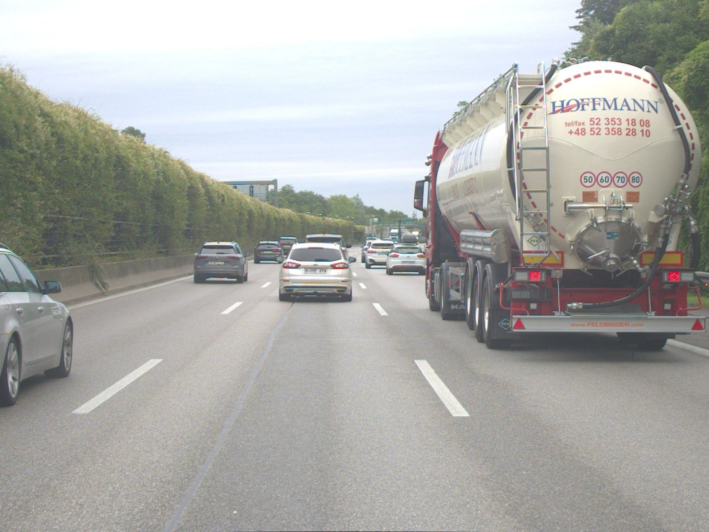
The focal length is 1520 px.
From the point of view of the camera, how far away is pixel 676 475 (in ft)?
32.9

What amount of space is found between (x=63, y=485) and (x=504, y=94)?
13.2 meters

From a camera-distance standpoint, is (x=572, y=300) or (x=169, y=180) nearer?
(x=572, y=300)

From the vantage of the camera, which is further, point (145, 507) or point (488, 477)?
point (488, 477)

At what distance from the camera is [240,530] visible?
7.91 metres

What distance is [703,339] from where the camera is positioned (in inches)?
702

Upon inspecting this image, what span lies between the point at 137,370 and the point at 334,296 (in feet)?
63.4

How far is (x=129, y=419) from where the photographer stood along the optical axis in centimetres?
1277

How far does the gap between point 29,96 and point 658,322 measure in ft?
59.9

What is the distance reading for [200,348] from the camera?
2092 cm

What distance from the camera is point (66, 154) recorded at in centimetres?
3607

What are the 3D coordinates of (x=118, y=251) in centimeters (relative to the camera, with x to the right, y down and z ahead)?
(-718, -43, 4627)

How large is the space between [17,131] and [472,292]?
10.0 metres

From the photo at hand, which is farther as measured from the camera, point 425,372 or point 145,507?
point 425,372

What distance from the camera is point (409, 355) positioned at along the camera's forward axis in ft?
65.1

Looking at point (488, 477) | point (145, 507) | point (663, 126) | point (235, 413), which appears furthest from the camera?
point (663, 126)

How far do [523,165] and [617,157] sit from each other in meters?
1.34

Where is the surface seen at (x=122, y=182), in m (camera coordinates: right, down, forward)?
(-6.94, -2.49, 45.33)

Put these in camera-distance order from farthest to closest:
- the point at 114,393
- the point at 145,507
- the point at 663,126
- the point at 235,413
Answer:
the point at 663,126
the point at 114,393
the point at 235,413
the point at 145,507

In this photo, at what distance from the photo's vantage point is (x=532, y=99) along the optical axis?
19641mm

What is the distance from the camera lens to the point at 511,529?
26.8ft

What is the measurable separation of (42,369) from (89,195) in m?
24.8

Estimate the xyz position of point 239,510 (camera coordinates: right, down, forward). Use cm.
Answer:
(-65, 139, 867)
